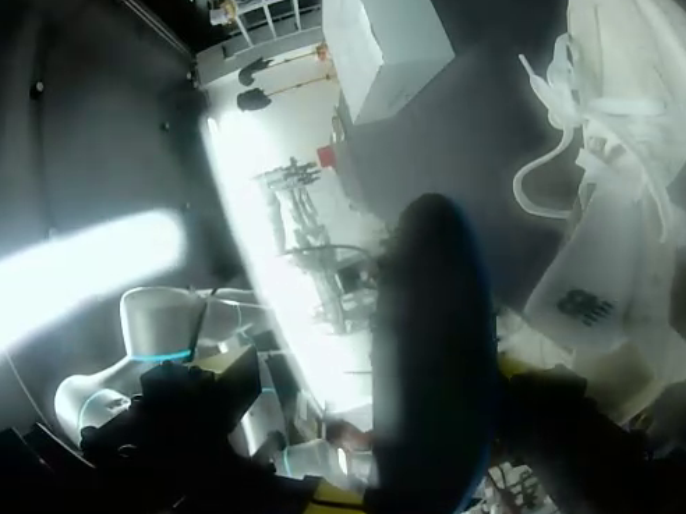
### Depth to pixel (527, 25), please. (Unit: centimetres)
16 centimetres

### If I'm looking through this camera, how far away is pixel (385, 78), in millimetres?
357 millimetres

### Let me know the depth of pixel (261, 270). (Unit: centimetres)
465 centimetres

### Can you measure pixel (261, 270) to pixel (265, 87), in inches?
117 inches

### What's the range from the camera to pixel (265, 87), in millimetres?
4013 millimetres

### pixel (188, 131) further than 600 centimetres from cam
No

